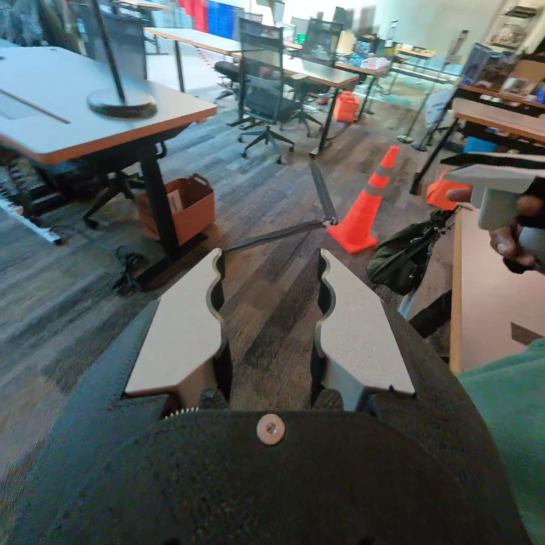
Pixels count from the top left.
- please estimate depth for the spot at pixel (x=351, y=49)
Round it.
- 3.4m
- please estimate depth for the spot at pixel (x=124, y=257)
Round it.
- 1.4m
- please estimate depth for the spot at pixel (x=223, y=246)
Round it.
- 1.6m
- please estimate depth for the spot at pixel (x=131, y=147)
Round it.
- 0.9m
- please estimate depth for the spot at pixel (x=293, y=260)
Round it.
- 1.6m
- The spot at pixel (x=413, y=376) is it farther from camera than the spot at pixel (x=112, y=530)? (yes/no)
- yes
